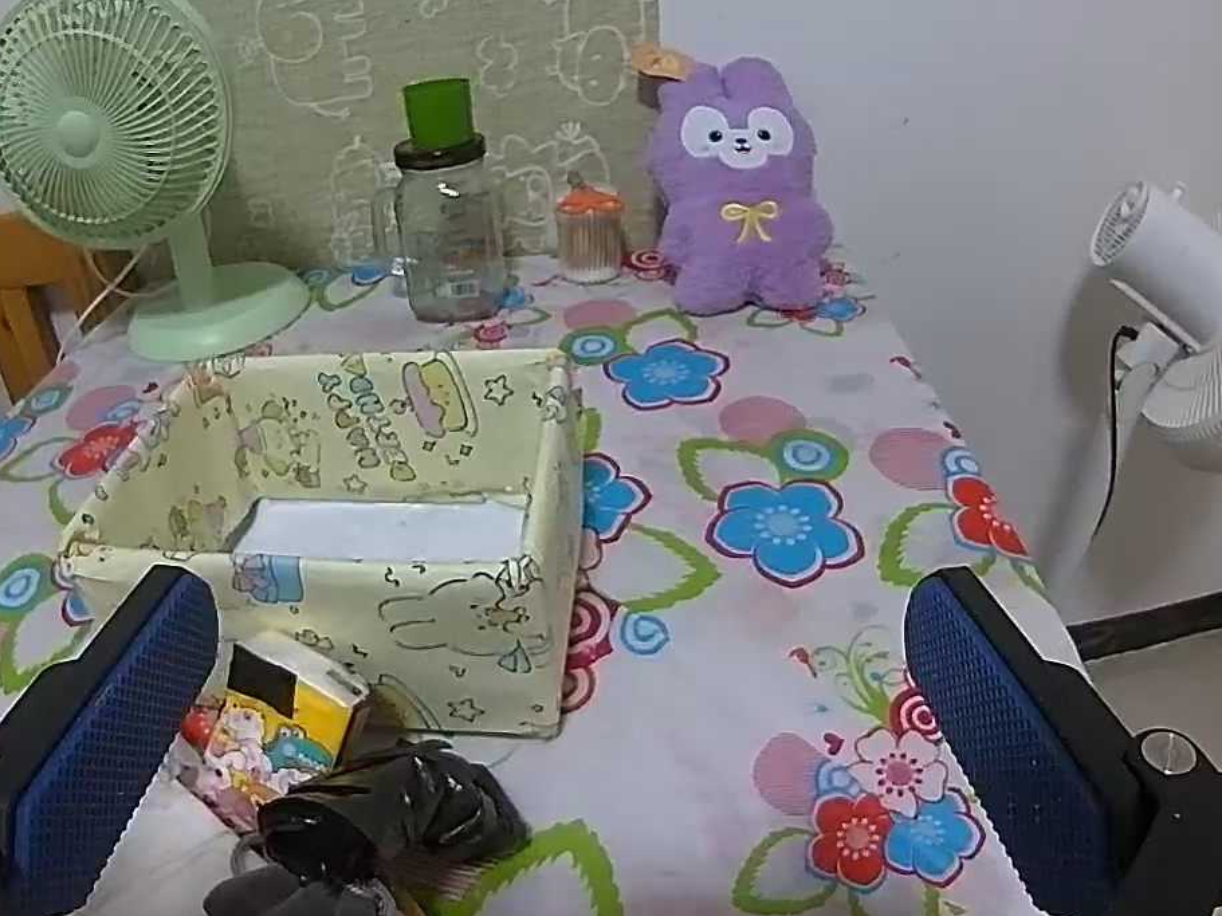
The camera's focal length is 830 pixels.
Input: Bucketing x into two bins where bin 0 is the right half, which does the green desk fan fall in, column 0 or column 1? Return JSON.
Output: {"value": "column 1"}
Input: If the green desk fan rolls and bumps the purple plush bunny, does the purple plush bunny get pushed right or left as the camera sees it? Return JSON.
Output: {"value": "right"}
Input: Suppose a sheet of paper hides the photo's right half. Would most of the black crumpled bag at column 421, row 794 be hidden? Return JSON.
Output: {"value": "no"}
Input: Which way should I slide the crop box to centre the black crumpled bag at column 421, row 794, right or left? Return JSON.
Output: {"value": "left"}
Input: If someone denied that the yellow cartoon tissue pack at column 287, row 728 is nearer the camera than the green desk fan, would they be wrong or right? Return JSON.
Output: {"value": "wrong"}
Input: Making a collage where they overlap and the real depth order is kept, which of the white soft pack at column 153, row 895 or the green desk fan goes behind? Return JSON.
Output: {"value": "the green desk fan"}
